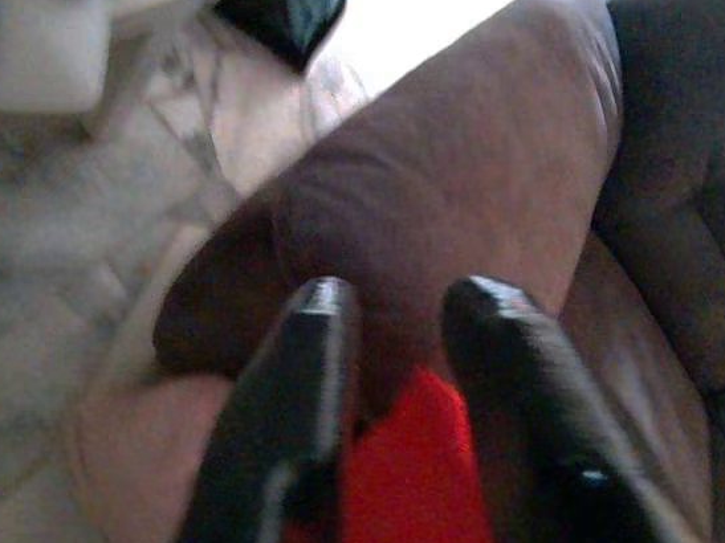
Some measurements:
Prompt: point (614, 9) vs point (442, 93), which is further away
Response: point (614, 9)

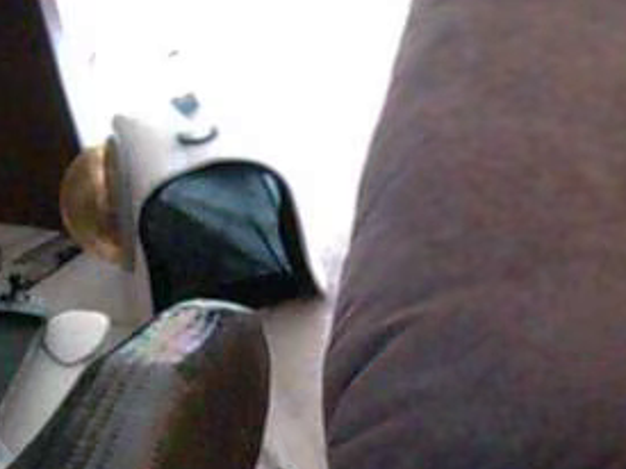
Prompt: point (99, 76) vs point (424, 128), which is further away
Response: point (99, 76)

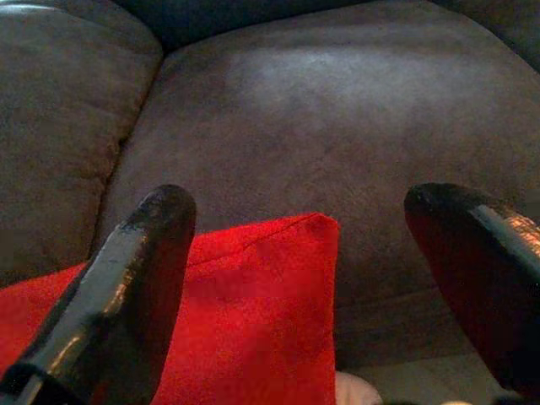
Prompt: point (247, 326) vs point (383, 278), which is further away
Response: point (383, 278)

